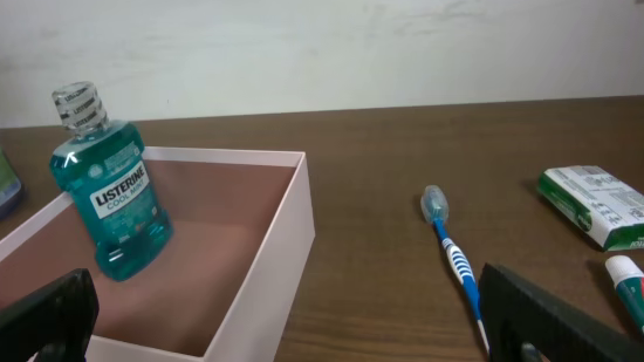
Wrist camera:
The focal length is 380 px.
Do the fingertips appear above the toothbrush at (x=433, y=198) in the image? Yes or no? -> No
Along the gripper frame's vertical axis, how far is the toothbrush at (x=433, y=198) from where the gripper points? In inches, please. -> Down 4.7 inches
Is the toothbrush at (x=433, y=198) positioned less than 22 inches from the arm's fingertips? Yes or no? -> Yes
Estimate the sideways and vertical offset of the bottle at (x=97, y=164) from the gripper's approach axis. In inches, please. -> Left 5.6 inches and down 2.5 inches
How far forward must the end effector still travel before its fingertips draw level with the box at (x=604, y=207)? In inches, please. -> 7.5 inches
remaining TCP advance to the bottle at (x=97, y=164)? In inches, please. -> 7.6 inches
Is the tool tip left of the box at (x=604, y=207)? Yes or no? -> Yes
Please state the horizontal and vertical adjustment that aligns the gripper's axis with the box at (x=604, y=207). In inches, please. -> Right 10.5 inches and down 3.9 inches
